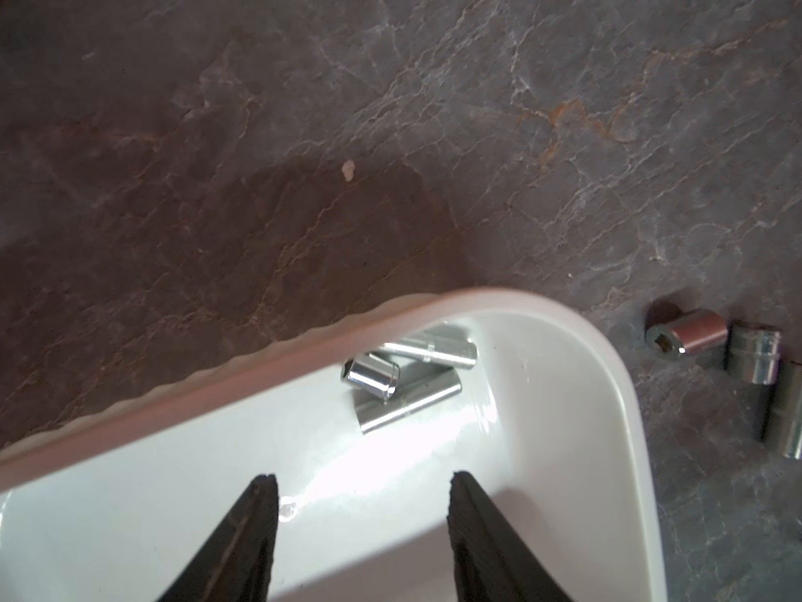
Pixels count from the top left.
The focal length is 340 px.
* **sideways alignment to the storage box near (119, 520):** Left: 10 cm.
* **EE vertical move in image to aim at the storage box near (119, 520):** Down.
